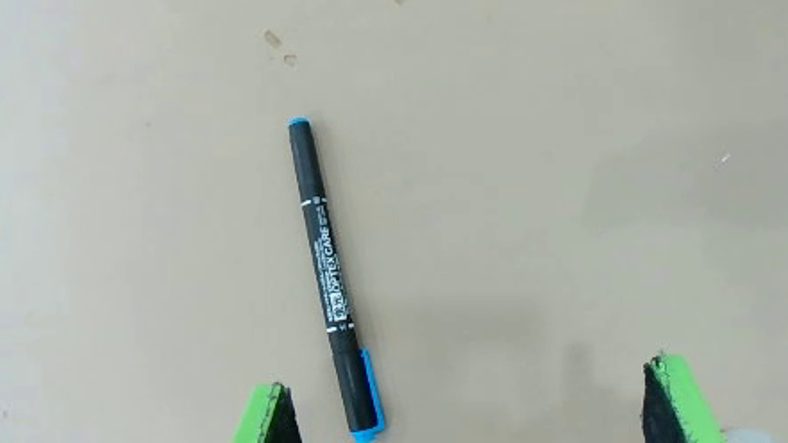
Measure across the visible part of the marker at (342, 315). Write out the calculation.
True size ≈ 13.2 cm
Opposite edges: (296, 118), (371, 440)
Size in pixels = √((371 - 296)² + (440 - 118)²) = 331 px
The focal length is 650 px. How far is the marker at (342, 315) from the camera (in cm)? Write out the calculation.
Distance from the camera = focal length · true size / size in pixels = 650 · 13.2 / 331 = 25.9 cm
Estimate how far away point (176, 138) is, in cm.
27.7
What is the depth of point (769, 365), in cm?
22.5
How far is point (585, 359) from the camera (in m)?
0.238
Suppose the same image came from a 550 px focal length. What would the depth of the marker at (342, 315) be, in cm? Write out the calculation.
Distance from the camera = focal length · true size / size in pixels = 550 · 13.2 / 331 = 21.9 cm
